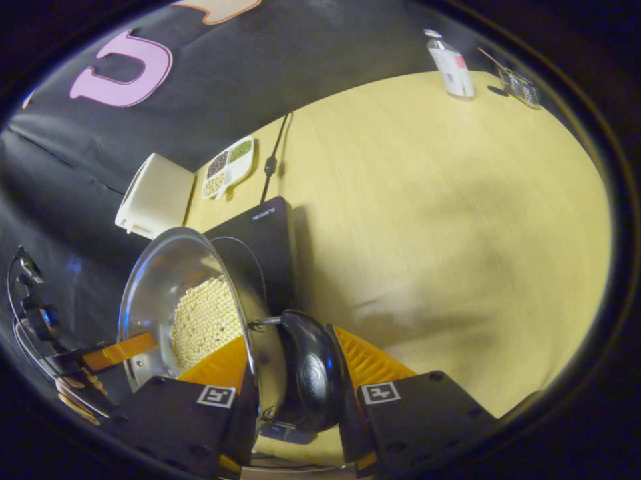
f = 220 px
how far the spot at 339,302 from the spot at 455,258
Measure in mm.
142
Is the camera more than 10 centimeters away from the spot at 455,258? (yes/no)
yes
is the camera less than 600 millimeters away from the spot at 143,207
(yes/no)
yes
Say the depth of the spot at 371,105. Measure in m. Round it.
0.35
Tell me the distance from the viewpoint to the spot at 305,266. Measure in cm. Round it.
27
